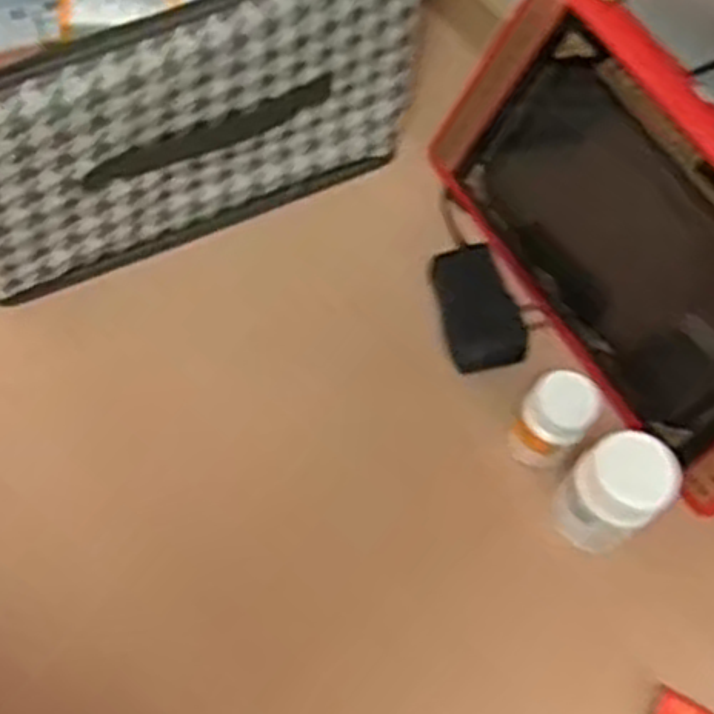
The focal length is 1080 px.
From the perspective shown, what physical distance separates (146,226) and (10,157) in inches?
5.28

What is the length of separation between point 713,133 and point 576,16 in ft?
0.317

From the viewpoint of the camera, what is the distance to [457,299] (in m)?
0.650

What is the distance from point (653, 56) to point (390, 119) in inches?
6.81

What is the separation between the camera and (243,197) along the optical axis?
0.659 m

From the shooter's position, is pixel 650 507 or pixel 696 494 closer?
pixel 650 507

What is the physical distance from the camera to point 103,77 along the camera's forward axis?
0.499m

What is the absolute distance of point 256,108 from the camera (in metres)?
0.593

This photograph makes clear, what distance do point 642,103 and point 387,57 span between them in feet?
0.503

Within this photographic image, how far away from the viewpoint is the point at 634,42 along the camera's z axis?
0.564 m

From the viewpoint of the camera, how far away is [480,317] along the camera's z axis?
0.648m

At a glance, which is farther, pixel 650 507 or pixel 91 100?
pixel 650 507

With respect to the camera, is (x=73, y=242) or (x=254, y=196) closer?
(x=73, y=242)

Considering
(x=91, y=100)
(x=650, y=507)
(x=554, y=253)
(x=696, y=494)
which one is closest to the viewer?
(x=91, y=100)

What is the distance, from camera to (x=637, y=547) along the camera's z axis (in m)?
0.621

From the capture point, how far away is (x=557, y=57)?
1.930 ft

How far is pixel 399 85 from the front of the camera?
2.146 feet

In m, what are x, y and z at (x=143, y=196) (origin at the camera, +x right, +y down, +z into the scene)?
(-0.122, -0.092, 0.604)

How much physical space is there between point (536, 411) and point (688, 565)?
0.121m

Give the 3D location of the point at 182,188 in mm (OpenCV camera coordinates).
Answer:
(-103, -99, 622)

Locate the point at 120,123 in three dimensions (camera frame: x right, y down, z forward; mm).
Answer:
(-119, -118, 529)

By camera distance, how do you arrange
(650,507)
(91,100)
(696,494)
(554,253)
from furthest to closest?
(554,253) > (696,494) > (650,507) > (91,100)

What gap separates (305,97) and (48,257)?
17.4 cm
